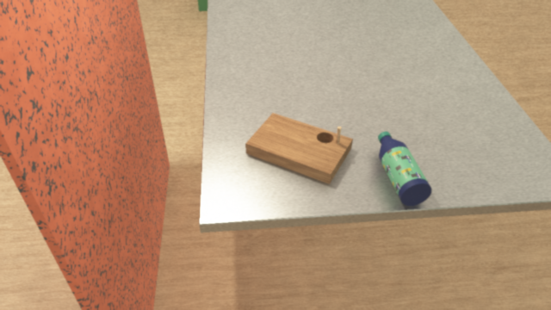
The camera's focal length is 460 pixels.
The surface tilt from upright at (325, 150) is 90 deg.
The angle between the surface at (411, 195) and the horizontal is 90 deg.
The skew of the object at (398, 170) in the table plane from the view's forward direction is 11 deg.
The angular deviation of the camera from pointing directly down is 48 deg.
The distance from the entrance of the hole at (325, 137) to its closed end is 29mm.
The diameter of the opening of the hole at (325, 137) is 40mm.
